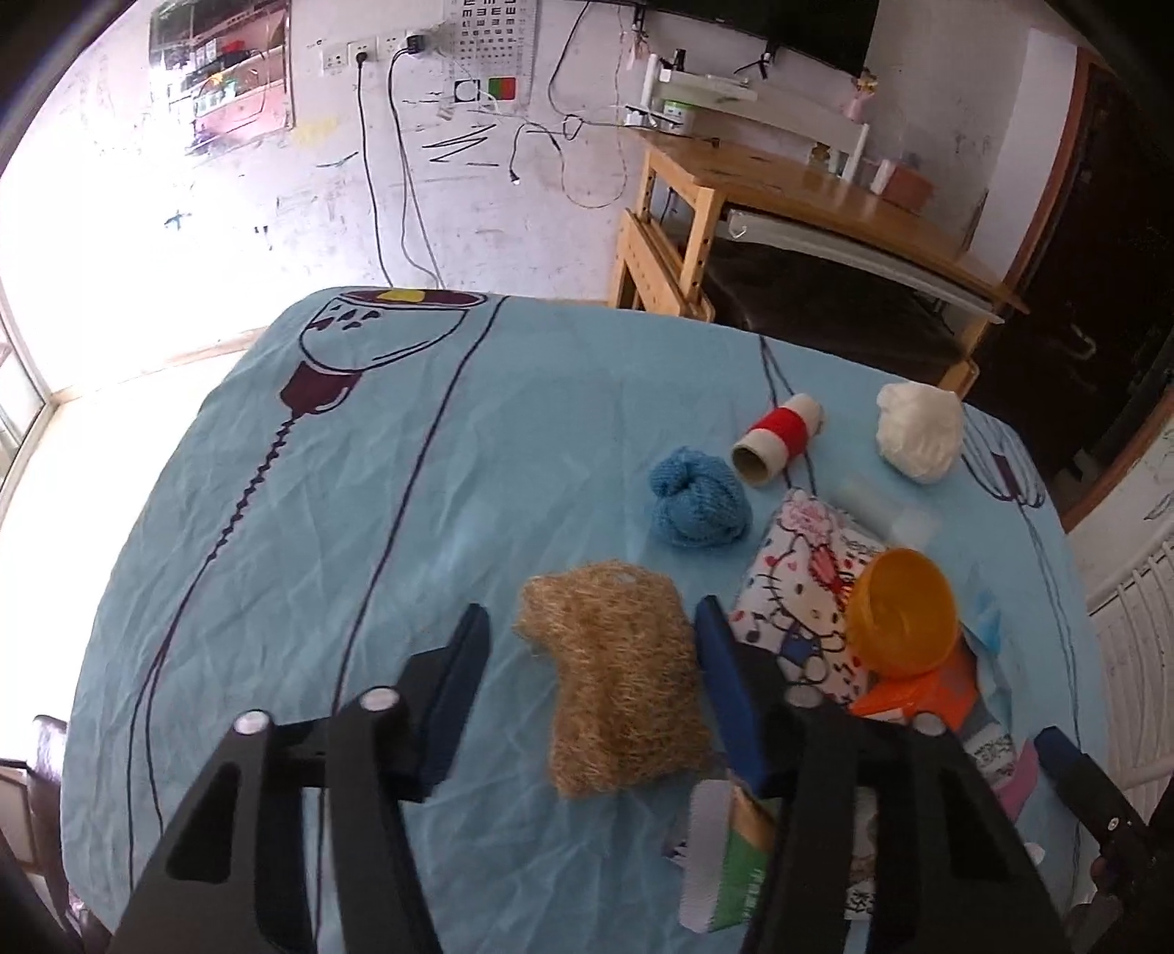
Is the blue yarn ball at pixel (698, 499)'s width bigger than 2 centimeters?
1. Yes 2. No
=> 1.
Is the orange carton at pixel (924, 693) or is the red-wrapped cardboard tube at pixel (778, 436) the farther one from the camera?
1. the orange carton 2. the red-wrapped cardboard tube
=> 2.
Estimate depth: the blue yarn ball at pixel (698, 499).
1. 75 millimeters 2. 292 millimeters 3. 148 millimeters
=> 3.
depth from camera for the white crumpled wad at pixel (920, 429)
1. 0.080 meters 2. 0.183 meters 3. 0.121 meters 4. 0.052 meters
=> 2.
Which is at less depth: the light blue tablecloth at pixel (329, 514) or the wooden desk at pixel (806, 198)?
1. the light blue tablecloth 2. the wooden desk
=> 1.
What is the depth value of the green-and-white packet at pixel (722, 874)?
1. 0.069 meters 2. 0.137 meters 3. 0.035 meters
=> 1.
